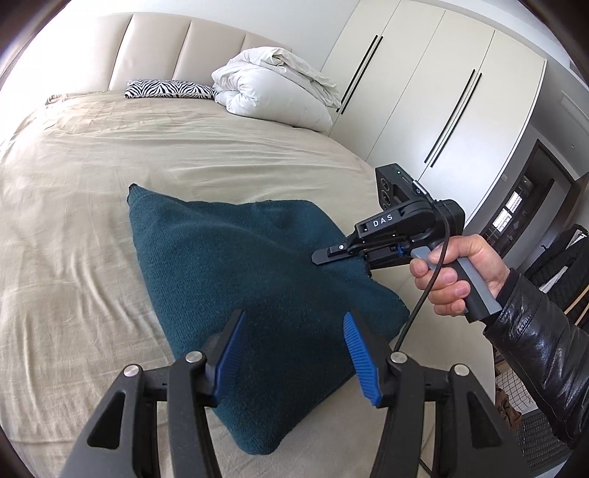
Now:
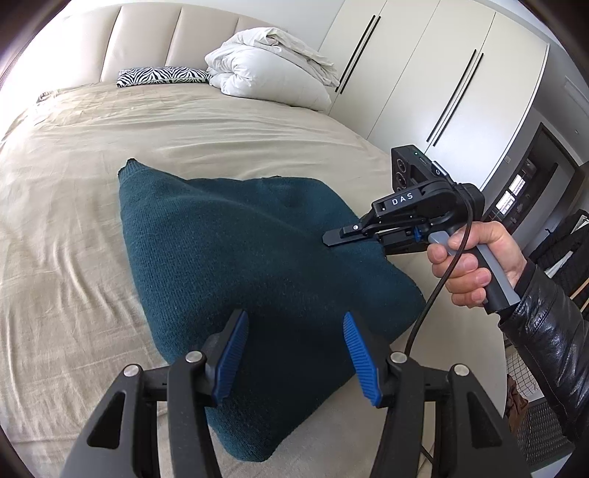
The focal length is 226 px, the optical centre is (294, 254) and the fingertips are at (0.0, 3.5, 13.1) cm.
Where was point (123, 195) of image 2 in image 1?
[132, 223]
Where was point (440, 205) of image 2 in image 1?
[419, 223]
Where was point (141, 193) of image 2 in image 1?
[146, 221]
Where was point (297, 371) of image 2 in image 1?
[294, 372]
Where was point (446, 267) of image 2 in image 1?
[428, 280]
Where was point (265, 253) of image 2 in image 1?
[263, 273]
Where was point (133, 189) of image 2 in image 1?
[139, 218]
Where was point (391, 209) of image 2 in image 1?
[372, 230]
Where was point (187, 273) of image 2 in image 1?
[196, 297]
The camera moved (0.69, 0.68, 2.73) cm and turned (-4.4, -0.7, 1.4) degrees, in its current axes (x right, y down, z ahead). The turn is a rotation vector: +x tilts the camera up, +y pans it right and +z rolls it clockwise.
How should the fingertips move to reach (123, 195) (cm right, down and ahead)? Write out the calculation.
Same point in image 1: (132, 223)
Lens distortion: too large to triangulate
Depth by eye: about 17.2 cm
Right of the camera: about -17.1 cm
Down from the camera: about -5.9 cm
Offset = (right, down, depth) - fingertips = (-17.1, -5.9, 17.2) - (0.0, 3.5, 13.1) = (-17.1, -9.4, 4.1) cm
Is that point where the fingertips would close? no
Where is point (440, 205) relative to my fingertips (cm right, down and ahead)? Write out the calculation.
Same point in image 1: (419, 223)
Lens distortion: too large to triangulate
Depth by eye: about 16.4 cm
Right of the camera: about 12.7 cm
Down from the camera: about -4.3 cm
Offset = (right, down, depth) - fingertips = (12.7, -4.3, 16.4) - (0.0, 3.5, 13.1) = (12.7, -7.8, 3.3) cm
Is that point where the fingertips would close? no
